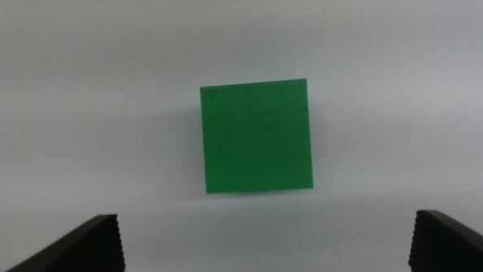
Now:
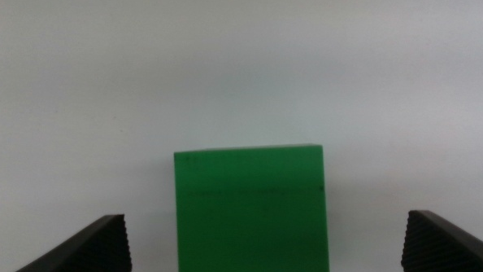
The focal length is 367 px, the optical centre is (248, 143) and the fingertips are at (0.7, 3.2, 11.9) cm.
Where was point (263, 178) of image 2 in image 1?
[263, 103]
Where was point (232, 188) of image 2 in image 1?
[241, 111]
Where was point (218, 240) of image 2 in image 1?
[232, 147]
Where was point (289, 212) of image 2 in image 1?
[281, 126]
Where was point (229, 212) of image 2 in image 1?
[240, 128]
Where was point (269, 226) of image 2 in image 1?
[267, 136]
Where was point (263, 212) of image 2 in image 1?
[263, 127]
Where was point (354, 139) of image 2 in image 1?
[336, 87]
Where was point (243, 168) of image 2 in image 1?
[249, 97]
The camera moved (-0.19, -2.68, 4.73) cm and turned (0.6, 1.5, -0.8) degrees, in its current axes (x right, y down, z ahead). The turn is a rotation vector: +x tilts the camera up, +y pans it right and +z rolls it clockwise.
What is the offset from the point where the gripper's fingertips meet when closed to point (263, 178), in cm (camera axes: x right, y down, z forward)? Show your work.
Match in image 1: (263, 103)
Lens distortion: small
With the camera's turn undone = (263, 103) rotated by (-0.6, -1.5, 0.8) degrees = (254, 107)
Parallax in y = 107 - 178 = -71 px
Pixels from centre = 107 - 143 = -36 px
Depth = (focal length * move down - pixels from centre * move ahead) / parallax = (367 * (-2.68) - (-36) * 4.73) / (-71) = (-983.56 - (-170.28)) / (-71) = -813.28 / (-71) = 11.5 cm
Right of the camera = (x - centre x) * depth / focal length = (263 - 248) * 11.5 / 367 = 0.5 cm
Down from the camera = (y - centre y) * depth / focal length = (178 - 143) * 11.5 / 367 = 1.1 cm
Offset = (right, down, depth) - fingertips = (0.5, 1.1, 11.5) - (0.7, 3.2, 11.9) = (-0.2, -2.1, -0.4) cm
Between the fingers? no
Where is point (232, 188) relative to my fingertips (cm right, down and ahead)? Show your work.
Match in image 1: (241, 111)
Lens distortion: small
With the camera's turn undone = (241, 111) rotated by (-0.6, -1.5, 0.8) degrees = (232, 115)
Parallax in y = 115 - 188 = -73 px
Pixels from centre = 115 - 143 = -28 px
Depth = (focal length * move down - pixels from centre * move ahead) / parallax = (367 * (-2.68) - (-28) * 4.73) / (-73) = (-983.56 - (-132.44)) / (-73) = -851.12 / (-73) = 11.7 cm
Right of the camera = (x - centre x) * depth / focal length = (232 - 248) * 11.7 / 367 = -0.5 cm
Down from the camera = (y - centre y) * depth / focal length = (188 - 143) * 11.7 / 367 = 1.4 cm
Offset = (right, down, depth) - fingertips = (-0.5, 1.4, 11.7) - (0.7, 3.2, 11.9) = (-1.2, -1.8, -0.2) cm
Between the fingers? maybe
